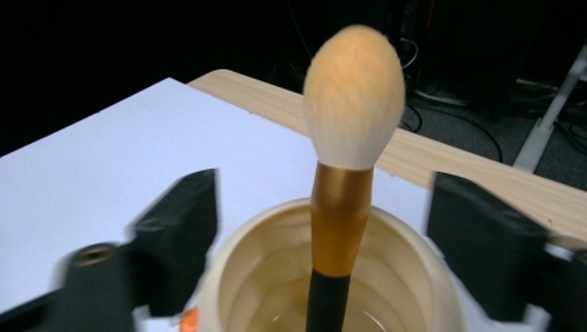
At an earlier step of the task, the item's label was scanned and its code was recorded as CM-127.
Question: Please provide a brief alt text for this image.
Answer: A fluffy brush stands in a cream-coloured container between open gripper fingers.

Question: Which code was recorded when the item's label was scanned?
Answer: The recorded code was CM-127.

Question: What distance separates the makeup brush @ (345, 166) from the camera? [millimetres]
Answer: 88 mm

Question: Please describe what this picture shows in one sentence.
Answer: A brush with fluffy, pale bristles, a gold-coloured band and a black handle stands upright in a cream-coloured round container, between two open dark gripper fingers above a table with a white surface.

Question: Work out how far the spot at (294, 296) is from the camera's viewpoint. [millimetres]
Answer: 174 mm

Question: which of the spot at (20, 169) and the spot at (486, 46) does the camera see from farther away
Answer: the spot at (486, 46)

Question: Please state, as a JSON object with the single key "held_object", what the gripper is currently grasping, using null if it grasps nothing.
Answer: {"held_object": null}

